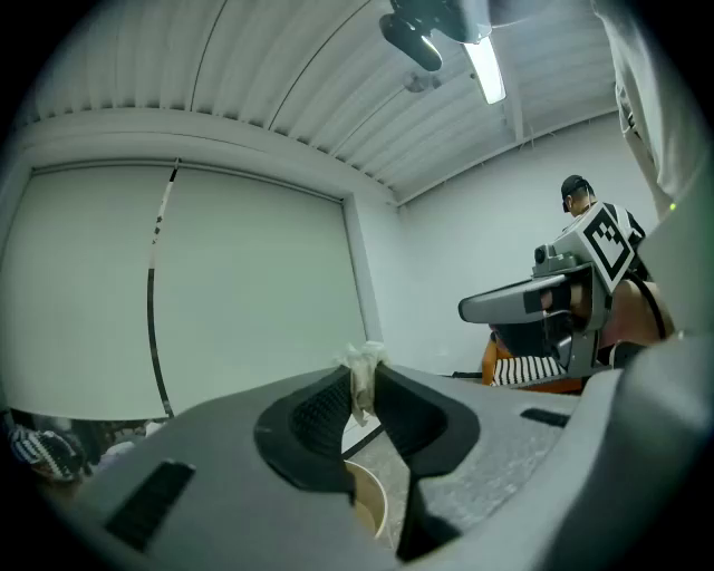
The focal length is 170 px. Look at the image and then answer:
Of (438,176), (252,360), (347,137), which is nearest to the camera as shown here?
(252,360)

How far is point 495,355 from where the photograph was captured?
55.97 inches

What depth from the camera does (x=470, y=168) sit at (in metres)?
1.856

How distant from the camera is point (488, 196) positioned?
1.747 meters

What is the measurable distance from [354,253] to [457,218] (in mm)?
1519

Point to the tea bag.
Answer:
(364, 359)

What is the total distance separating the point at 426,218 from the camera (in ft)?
7.686

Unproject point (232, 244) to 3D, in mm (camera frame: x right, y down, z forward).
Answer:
(-1002, -306, 1125)

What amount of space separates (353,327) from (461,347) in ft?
5.008

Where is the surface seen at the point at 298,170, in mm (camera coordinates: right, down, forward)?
(-621, -1151, 1458)

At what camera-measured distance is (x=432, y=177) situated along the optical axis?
2054 mm

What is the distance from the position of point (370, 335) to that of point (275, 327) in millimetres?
992

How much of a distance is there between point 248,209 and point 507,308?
5.724 feet

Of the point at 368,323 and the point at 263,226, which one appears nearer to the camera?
the point at 263,226

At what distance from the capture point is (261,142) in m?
1.164

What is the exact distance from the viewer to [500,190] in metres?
1.629

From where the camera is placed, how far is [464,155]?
171.2 cm

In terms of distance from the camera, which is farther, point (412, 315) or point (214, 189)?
point (412, 315)
